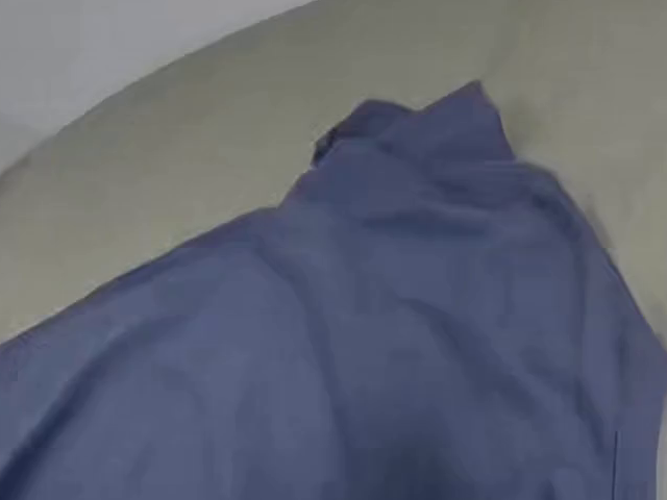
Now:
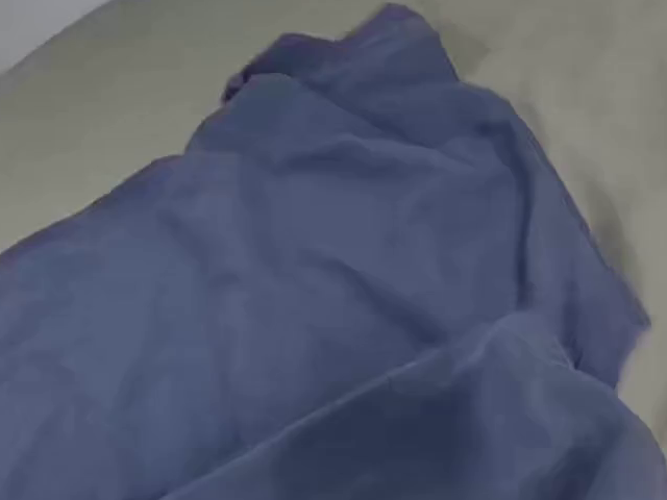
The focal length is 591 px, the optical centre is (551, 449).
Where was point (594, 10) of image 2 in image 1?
[644, 111]
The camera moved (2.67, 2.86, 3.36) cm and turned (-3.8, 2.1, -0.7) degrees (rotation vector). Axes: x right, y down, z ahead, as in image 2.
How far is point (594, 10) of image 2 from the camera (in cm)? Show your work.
Same point in image 1: (644, 111)
Lens distortion: too large to triangulate
Depth by eye ≈ 32.2 cm
